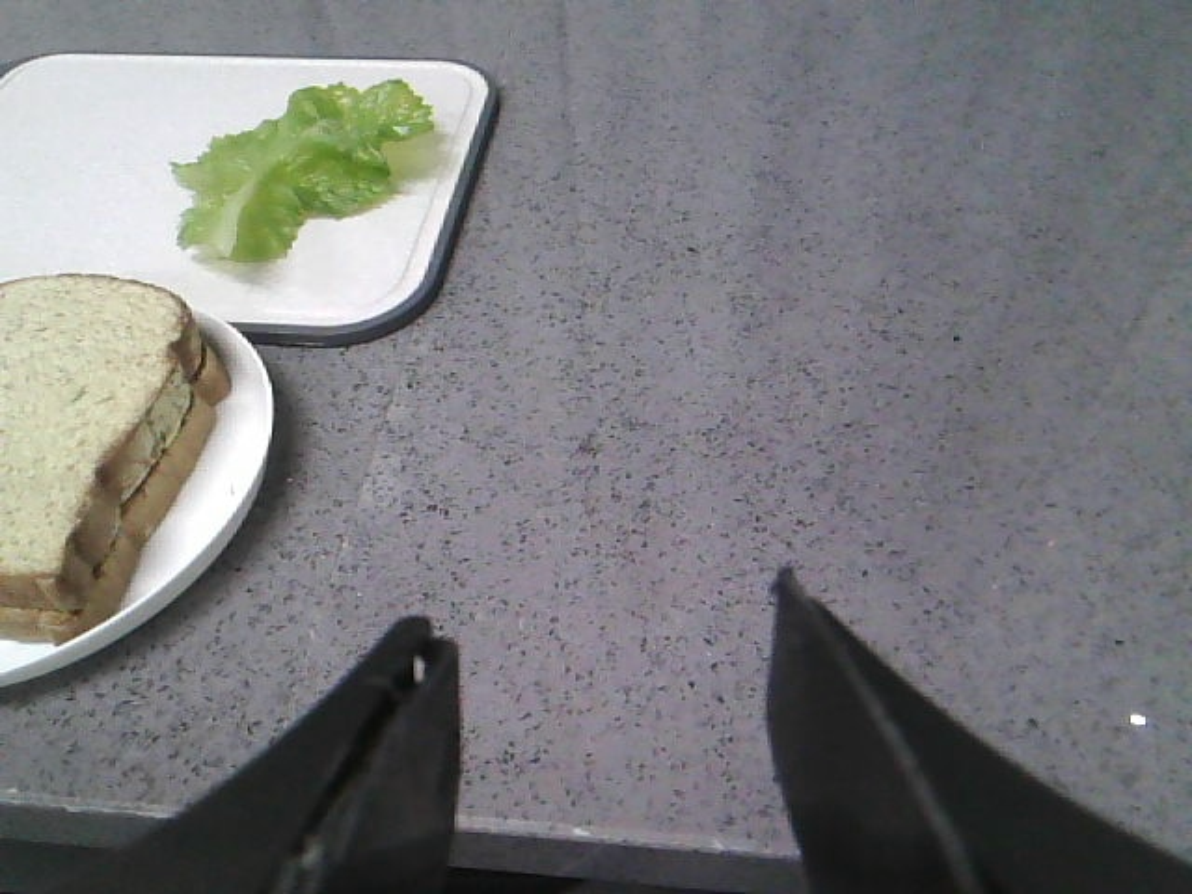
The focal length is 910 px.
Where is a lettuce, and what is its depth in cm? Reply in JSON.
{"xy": [308, 162], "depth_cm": 46.0}
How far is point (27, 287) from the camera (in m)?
0.376
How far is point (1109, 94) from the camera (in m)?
0.523
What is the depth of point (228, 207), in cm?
42.5
